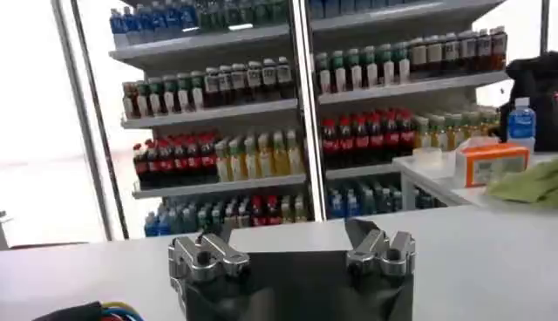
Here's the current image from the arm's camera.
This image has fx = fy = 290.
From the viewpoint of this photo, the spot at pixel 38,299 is 48 centimeters away.
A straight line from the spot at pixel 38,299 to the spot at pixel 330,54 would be 131 centimeters long.
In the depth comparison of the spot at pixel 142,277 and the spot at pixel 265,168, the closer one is the spot at pixel 142,277.
